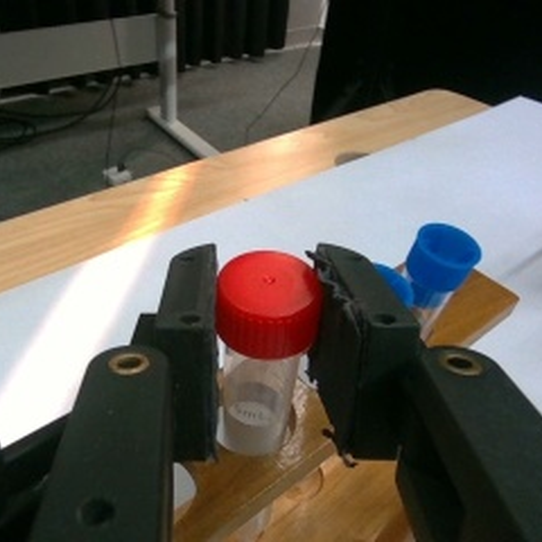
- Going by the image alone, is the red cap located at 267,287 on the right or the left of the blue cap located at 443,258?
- left
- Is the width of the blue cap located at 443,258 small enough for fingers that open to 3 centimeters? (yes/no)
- yes
